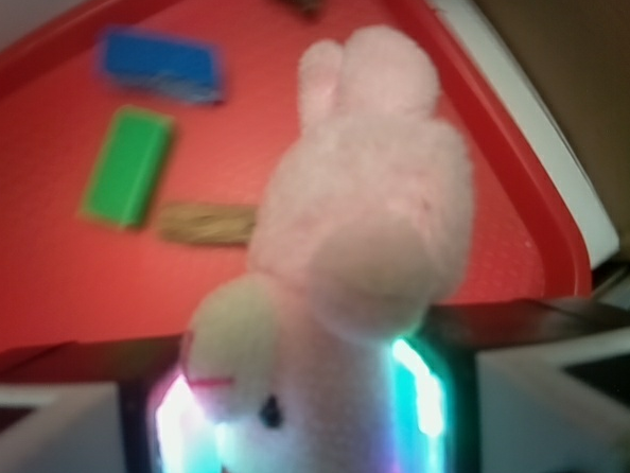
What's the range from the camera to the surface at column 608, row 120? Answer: 186 mm
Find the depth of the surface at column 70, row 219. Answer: 182 mm
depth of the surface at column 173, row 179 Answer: 188 mm
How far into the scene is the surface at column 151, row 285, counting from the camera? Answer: 183 mm
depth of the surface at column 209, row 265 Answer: 186 mm
